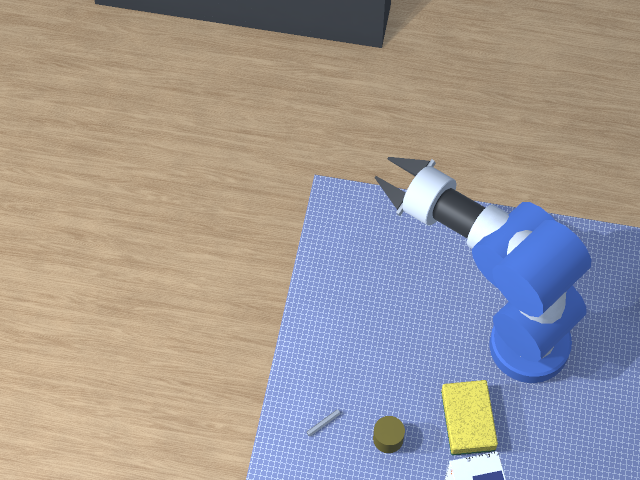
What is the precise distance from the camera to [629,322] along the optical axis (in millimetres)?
2178

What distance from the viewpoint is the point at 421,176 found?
207.1 cm

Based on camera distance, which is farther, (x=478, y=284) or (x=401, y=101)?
(x=401, y=101)

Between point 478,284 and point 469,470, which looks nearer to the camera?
point 469,470

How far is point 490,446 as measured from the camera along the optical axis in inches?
80.77

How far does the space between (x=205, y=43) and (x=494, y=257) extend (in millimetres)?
1558

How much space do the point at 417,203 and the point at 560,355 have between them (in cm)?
33.4

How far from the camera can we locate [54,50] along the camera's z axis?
3.352m

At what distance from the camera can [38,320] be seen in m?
3.003

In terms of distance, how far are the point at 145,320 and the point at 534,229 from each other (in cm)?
124.4

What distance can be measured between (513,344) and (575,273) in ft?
0.643

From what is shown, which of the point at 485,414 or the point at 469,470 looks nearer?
the point at 469,470

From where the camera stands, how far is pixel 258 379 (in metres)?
2.935

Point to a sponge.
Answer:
(469, 417)

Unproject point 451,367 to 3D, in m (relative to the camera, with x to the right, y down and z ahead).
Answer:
(0.210, 0.204, 2.142)

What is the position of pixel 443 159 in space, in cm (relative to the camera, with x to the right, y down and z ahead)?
(29.5, -19.2, 319.9)

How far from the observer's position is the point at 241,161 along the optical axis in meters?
3.198

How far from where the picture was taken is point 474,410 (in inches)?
81.71
